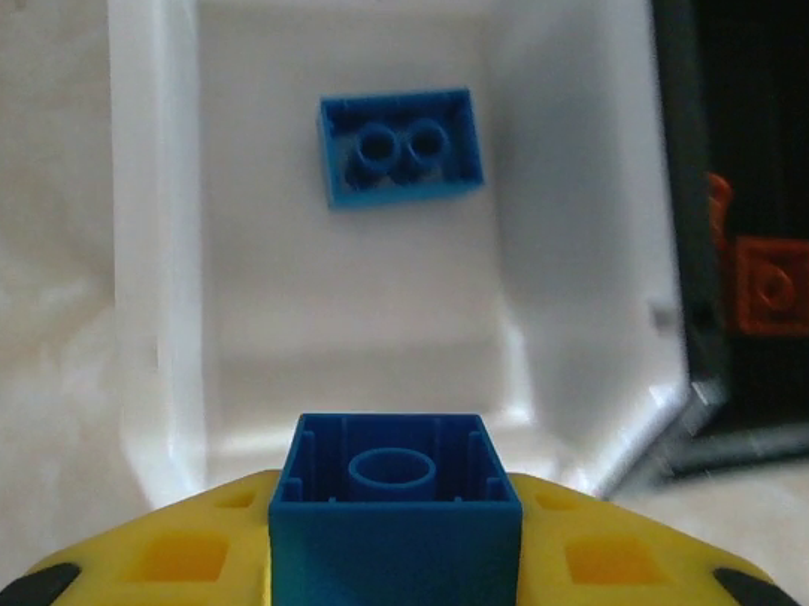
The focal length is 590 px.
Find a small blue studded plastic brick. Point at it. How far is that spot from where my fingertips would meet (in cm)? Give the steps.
Where the fingertips would meet: pixel (393, 505), depth ≈ 9.4 cm
Small blue studded plastic brick: pixel (396, 509), depth ≈ 6.6 cm
Ahead = object depth - fingertip depth = 6.6 - 9.4 = -2.8 cm
Right of the fingertips ≈ 0.0 cm
Down from the fingertips ≈ -1.0 cm
Total distance = √(ahead² + right² + down²) = √((-2.8)² + 0.0² + (-1.0)²) = 3.0 cm
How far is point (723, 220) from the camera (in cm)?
20.4
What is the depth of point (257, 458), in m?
0.189
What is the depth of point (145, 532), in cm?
7.1
